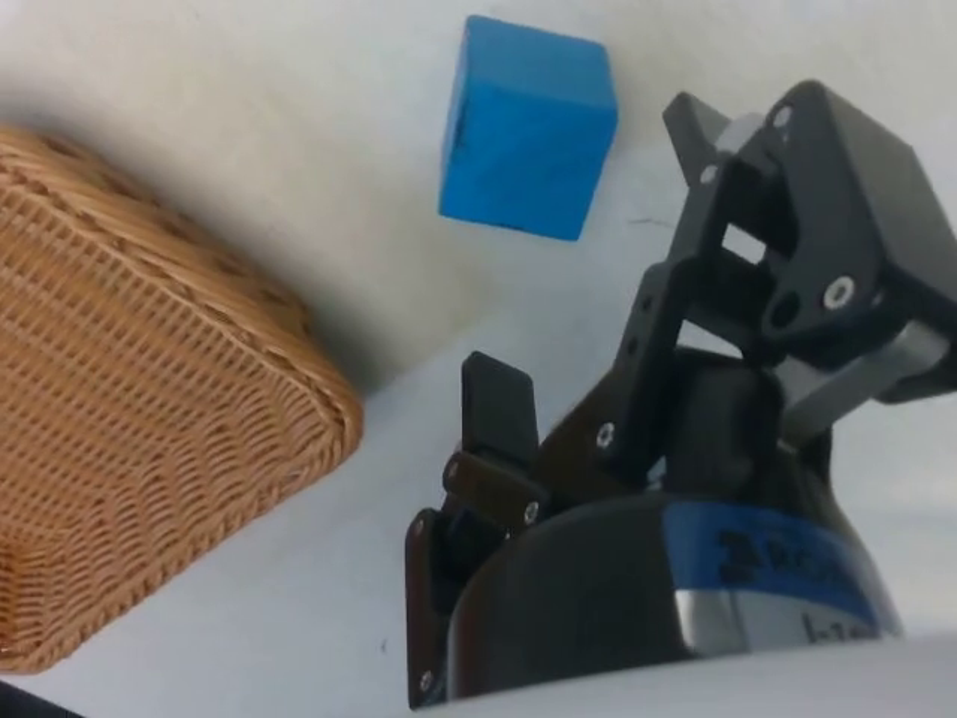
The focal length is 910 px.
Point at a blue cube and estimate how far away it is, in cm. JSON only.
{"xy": [528, 126], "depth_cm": 28.0}
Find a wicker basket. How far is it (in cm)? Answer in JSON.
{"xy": [135, 376], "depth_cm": 40.0}
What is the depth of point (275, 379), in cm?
39.4
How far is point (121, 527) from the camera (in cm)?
44.3
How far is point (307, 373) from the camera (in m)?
0.33
